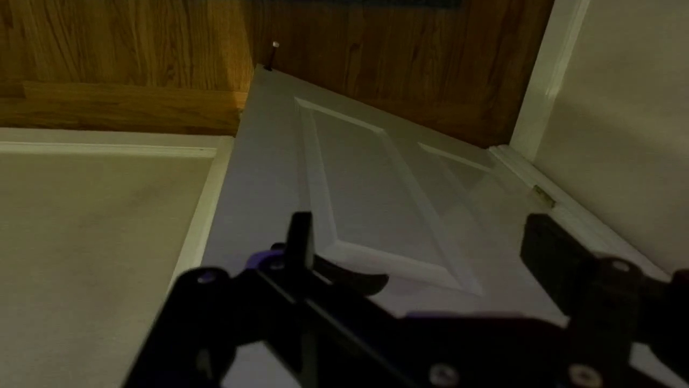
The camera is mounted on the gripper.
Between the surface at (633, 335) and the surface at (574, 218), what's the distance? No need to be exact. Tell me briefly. The distance is about 102 cm.
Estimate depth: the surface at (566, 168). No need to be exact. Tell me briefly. Roughly 109 cm.
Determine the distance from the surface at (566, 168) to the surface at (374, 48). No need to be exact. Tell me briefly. Best guess: 63 cm.
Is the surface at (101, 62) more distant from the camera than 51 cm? Yes
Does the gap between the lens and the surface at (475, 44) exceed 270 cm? No
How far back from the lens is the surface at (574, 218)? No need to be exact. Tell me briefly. About 97 cm.
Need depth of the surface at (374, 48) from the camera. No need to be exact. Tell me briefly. Its depth is about 113 cm.
